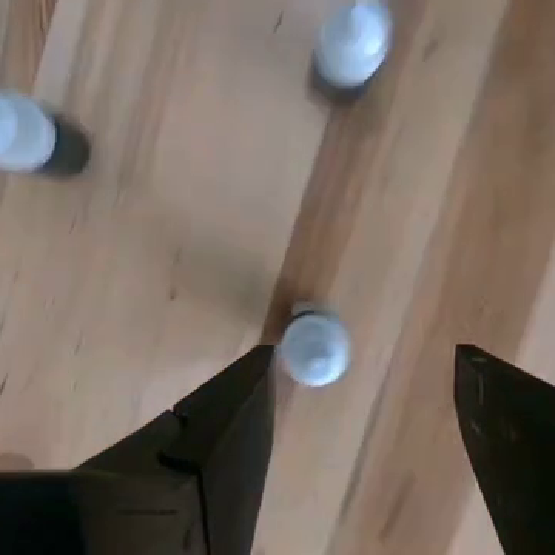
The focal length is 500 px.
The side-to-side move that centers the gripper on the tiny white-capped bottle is 0.5 in left.
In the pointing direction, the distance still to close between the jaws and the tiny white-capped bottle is 0.6 in.
